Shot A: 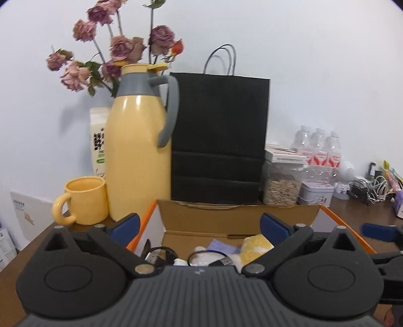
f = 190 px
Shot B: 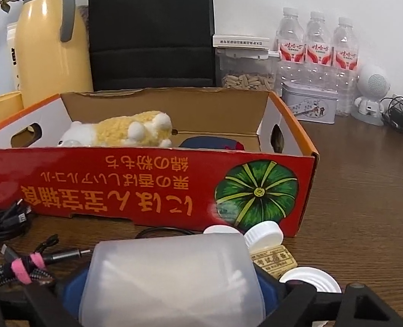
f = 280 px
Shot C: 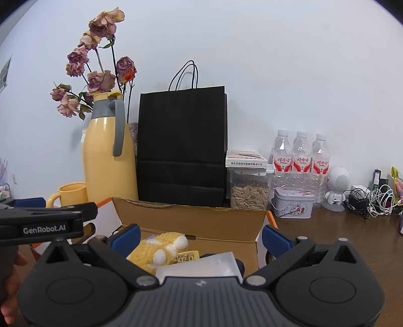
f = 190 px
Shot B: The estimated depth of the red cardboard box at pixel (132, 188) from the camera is 7.9 inches.
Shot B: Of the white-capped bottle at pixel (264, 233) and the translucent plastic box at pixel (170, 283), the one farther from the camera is the white-capped bottle.
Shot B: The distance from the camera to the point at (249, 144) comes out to 15.0 inches.
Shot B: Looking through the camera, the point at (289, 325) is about 2.5 inches away.
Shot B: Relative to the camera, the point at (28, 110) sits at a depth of 12.9 inches.
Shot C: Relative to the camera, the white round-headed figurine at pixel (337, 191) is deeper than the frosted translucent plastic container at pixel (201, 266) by 11.9 inches.
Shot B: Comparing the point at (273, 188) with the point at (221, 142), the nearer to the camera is the point at (273, 188).
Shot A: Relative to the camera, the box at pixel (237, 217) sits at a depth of 12.7 inches.
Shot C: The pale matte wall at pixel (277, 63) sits 18.5 inches from the camera.
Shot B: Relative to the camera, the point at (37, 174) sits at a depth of 8.0 inches.
